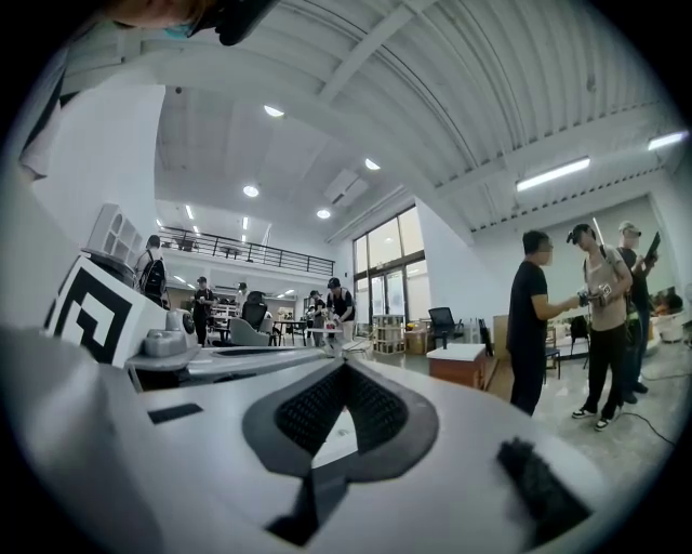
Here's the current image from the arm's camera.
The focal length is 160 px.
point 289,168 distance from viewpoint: 4.9 m.
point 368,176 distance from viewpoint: 5.1 m.
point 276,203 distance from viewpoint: 6.3 m.
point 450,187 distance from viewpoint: 1.9 m.
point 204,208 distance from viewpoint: 4.9 m.
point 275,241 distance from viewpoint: 6.4 m.
